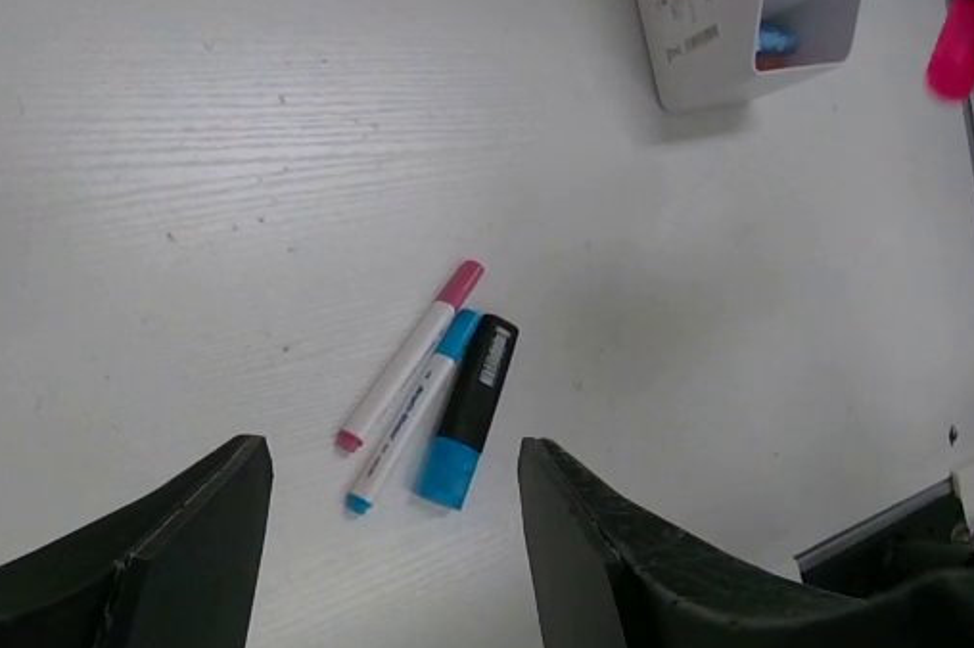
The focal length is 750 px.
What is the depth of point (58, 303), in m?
0.319
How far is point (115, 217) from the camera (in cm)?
33.0
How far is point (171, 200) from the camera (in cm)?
34.2
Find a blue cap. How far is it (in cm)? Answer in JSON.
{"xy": [451, 461], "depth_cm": 38.6}
